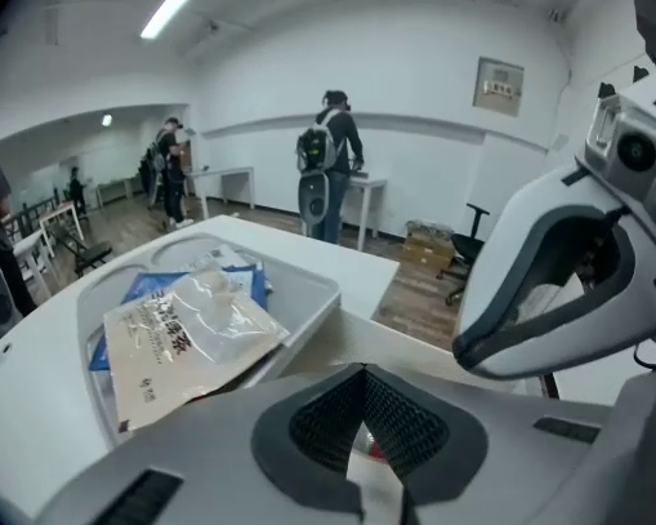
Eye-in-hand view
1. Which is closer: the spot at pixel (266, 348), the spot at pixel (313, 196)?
spot at pixel (266, 348)
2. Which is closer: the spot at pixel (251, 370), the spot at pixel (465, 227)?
spot at pixel (251, 370)
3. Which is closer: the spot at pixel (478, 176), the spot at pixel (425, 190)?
spot at pixel (478, 176)
